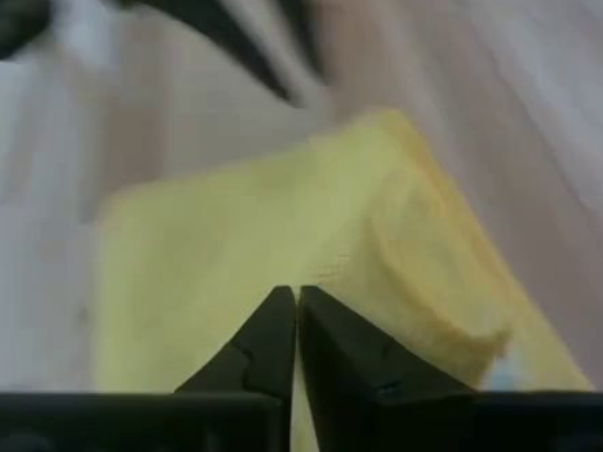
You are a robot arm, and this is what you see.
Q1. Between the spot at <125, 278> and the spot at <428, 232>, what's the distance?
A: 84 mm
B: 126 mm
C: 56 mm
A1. B: 126 mm

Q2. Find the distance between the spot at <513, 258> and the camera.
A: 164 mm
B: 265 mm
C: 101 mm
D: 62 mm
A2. A: 164 mm

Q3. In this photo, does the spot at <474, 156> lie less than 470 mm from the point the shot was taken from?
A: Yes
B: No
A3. A: Yes

